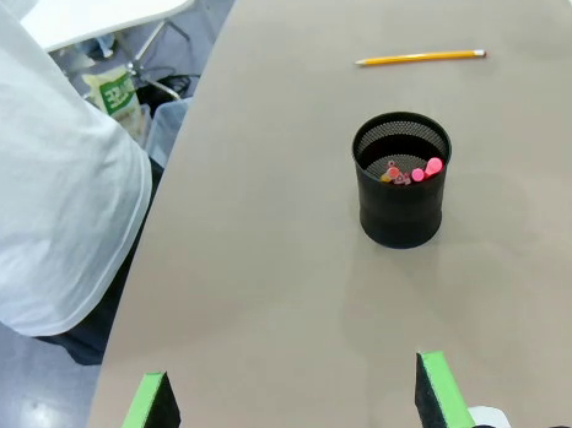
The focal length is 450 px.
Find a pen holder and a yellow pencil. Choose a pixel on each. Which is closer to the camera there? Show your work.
Pen holder: at (399, 215), depth ≈ 37.1 cm
Yellow pencil: at (451, 55), depth ≈ 53.3 cm
Depths: 37.1 < 53.3
Closer to the camera: pen holder
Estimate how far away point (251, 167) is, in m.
0.507
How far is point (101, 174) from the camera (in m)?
0.562
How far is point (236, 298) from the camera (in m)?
0.428
